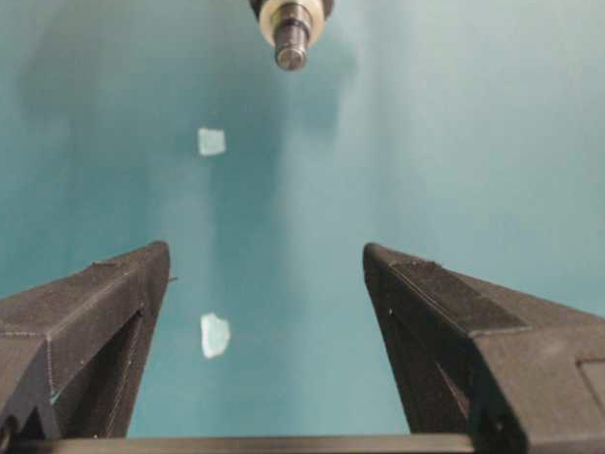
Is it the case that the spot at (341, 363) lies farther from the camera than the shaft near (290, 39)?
yep
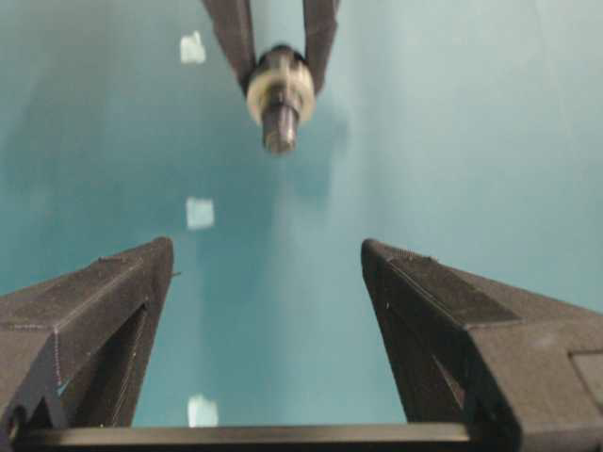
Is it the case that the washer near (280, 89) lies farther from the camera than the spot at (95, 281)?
yep
